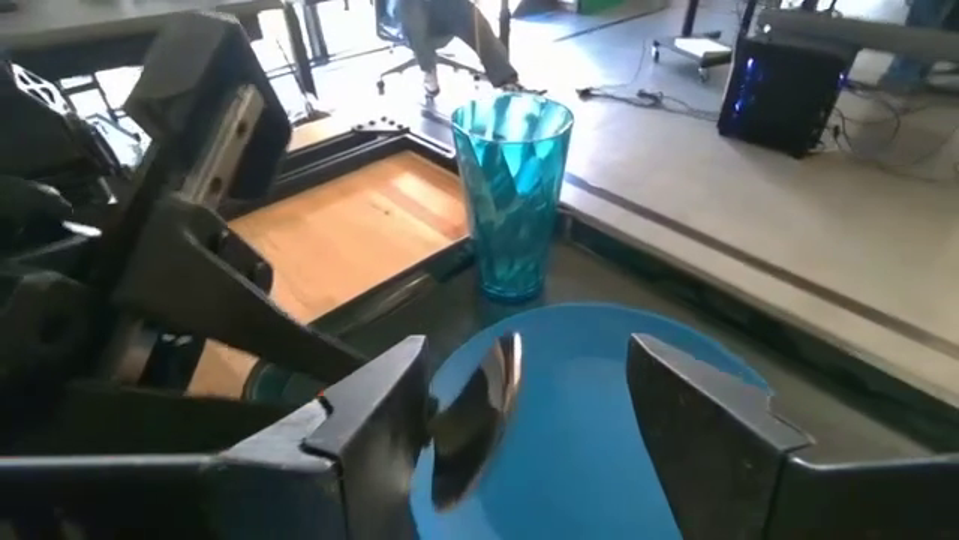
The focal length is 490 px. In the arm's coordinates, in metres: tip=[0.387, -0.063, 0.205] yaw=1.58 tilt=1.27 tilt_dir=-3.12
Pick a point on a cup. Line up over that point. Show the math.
Cup: at (511, 126)
Going straight down, the gripper lands: below the image
Offset right in the image ≈ 0.006 m
Offset up in the image ≈ 0.335 m
Image right, in the arm's axes = (cos(yaw), sin(yaw)) = (cos(1.58), sin(1.58)) = (-0.009, 1.000)
Image up, in the arm's axes = (-sin(yaw), cos(yaw)) = (-1.000, -0.009)
Move = offset right × image right + offset up × image up = 0.006 × (-0.009, 1.000) + 0.335 × (-1.000, -0.009) = (-0.335, 0.003) m
Goal = tip + move = (0.387, -0.063) + (-0.335, 0.003) = (0.052, -0.060) m
Length of the move = √((-0.335)² + 0.003²) = 0.335 m
Lined up before the move (within 0.02 m)? 0.335 ≥ 0.02, so no
